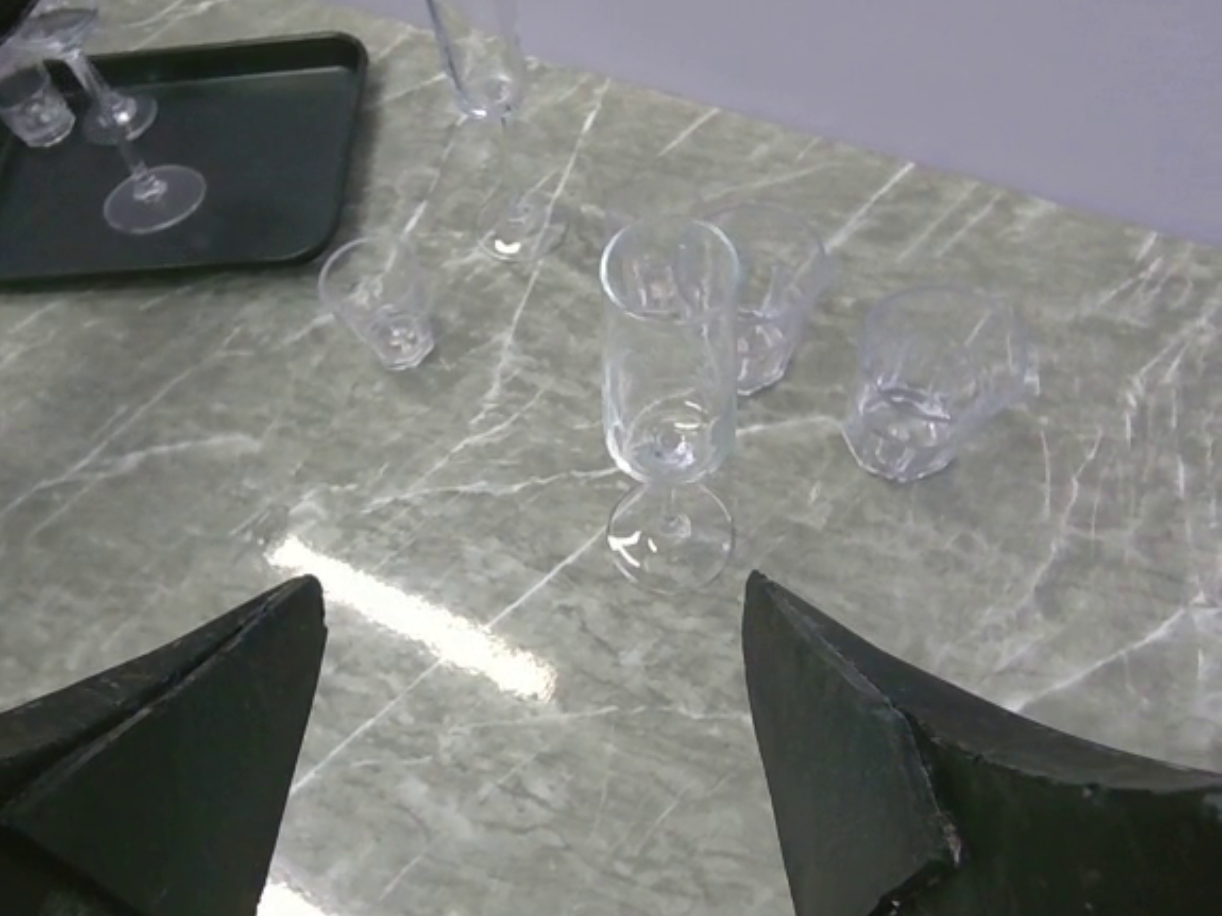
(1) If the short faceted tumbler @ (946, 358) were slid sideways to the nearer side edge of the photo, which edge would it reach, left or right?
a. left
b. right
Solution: b
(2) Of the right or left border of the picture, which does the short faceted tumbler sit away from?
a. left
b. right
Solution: a
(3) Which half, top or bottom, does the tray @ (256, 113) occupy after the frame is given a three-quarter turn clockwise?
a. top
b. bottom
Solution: b
